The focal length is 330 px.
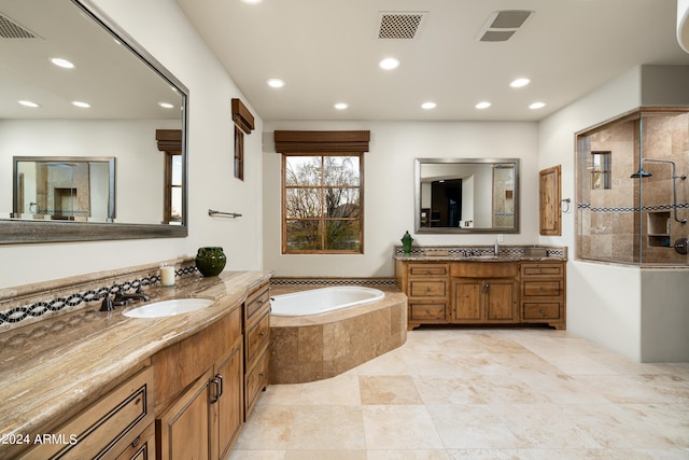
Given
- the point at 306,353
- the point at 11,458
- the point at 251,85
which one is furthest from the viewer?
the point at 251,85

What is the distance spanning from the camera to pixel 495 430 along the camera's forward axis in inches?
77.8

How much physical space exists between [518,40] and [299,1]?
5.56 ft

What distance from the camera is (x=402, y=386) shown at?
2547mm

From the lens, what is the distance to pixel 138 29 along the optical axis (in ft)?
5.71

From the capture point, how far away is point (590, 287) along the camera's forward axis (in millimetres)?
3568

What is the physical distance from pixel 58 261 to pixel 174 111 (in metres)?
1.17

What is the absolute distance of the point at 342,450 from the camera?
179 centimetres

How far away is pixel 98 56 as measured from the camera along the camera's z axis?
4.83 ft

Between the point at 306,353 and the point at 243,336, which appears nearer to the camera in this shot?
the point at 243,336

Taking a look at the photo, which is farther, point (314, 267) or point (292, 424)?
point (314, 267)

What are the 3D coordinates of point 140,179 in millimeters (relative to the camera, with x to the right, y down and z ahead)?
(-1065, -264, 1732)

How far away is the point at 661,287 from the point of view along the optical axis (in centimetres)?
296

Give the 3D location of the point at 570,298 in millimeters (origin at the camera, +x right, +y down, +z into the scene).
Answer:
(2665, 814, 3922)

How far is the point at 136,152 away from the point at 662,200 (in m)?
4.57

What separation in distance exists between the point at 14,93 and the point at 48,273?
0.63m

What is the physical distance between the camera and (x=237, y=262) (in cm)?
343

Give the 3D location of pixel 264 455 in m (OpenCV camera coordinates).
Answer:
(-0.43, 1.20, 1.77)

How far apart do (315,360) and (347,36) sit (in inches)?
98.8

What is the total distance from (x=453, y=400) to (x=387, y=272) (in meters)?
2.25

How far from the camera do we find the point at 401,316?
3.41 meters

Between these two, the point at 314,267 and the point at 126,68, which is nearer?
the point at 126,68

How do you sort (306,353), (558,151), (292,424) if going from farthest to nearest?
(558,151)
(306,353)
(292,424)
